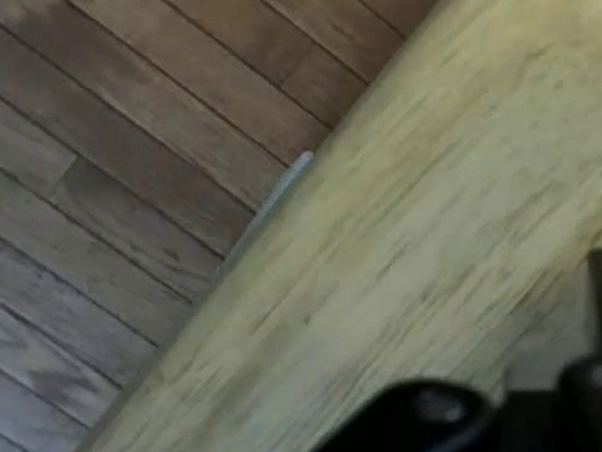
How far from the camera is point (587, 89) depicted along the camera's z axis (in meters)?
0.20

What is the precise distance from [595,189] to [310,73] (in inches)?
36.10

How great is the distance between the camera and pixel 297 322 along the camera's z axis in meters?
0.22

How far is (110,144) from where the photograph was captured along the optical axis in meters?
1.16

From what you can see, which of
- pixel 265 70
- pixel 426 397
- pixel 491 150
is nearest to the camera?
pixel 426 397

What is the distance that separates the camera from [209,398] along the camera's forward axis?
0.746 ft

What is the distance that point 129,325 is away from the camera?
121.0cm

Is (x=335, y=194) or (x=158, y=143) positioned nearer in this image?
(x=335, y=194)

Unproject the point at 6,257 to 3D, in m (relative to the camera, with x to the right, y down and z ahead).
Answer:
(-0.280, 0.030, 1.207)

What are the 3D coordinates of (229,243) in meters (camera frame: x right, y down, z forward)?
(-0.066, 0.017, 1.170)

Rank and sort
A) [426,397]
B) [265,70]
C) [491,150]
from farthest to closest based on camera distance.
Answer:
[265,70] → [491,150] → [426,397]

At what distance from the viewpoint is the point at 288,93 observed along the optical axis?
1.12 m

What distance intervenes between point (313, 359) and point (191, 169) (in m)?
0.94

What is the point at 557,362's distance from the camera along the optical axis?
0.713 ft

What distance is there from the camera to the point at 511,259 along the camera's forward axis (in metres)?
0.21

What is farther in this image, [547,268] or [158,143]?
[158,143]

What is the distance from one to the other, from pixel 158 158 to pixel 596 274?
102.0cm

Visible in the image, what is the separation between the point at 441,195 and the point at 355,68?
90.7cm

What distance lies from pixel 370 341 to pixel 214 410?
33 mm

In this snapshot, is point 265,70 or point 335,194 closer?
point 335,194

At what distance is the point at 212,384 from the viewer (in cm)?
22.7

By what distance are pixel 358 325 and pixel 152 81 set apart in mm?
942

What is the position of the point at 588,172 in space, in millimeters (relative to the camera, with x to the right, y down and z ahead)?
(54, -10, 208)
